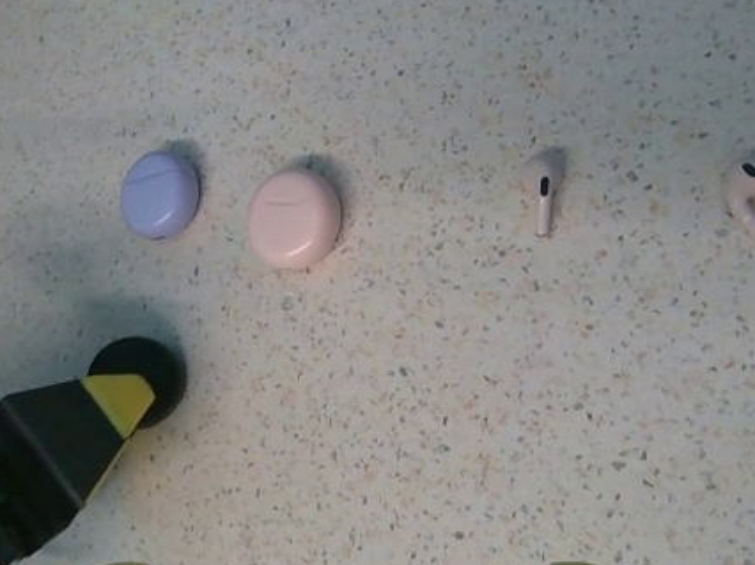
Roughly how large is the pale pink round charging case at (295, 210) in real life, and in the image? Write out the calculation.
Actual size ≈ 4.7 cm
Opposite edges: (295, 169), (295, 268)
Size in pixels = 268 − 169 = 99 px
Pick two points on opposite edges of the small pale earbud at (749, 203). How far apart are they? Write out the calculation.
Actual size ≈ 2.7 cm
Opposite edges: (744, 161), (754, 237)
Size in pixels = √((754 − 744)² + (237 − 161)²) = 77 px
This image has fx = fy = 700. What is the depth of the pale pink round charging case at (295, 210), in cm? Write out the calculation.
Depth = focal length × actual size / size in pixels = 700 × 4.7 / 99 = 33.2 cm
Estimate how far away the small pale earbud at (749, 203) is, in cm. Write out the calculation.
Depth = focal length × actual size / size in pixels = 700 × 2.7 / 77 = 24.5 cm
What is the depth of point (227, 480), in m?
0.353
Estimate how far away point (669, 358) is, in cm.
26.0
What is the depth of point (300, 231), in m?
0.326
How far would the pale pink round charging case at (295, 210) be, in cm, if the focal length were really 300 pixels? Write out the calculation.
Depth = focal length × actual size / size in pixels = 300 × 4.7 / 99 = 14.2 cm
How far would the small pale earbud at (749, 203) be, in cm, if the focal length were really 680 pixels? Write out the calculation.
Depth = focal length × actual size / size in pixels = 680 × 2.7 / 77 = 23.8 cm
